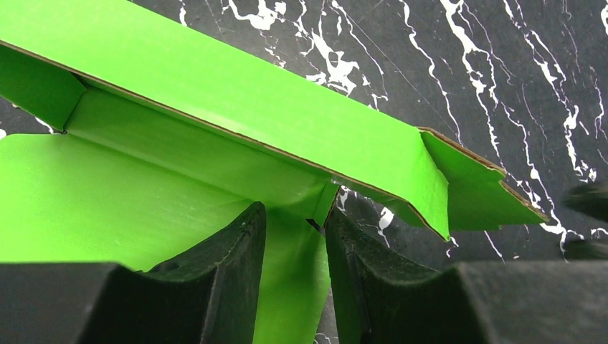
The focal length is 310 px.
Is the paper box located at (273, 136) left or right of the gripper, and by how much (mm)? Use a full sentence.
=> The lateral move that lines the hand up with the paper box located at (273, 136) is 3 mm left.
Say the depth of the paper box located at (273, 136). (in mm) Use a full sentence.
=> The paper box located at (273, 136) has a depth from the camera of 73 mm.
